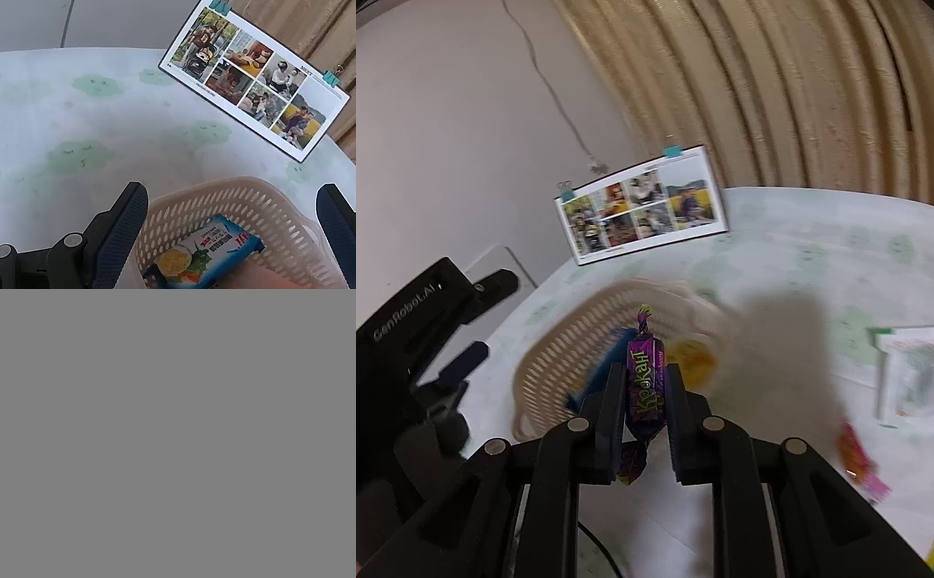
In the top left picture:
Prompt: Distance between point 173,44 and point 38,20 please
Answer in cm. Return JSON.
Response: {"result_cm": 54.0}

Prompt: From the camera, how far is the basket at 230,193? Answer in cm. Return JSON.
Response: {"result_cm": 22.8}

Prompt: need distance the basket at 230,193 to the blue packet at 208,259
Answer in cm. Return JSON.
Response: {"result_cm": 6.3}

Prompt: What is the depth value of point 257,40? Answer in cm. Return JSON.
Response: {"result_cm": 36.9}

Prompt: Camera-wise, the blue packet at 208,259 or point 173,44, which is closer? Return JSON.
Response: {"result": "blue packet at 208,259"}

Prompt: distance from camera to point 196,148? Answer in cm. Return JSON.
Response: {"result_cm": 33.9}

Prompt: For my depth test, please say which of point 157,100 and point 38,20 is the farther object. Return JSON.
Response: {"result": "point 38,20"}

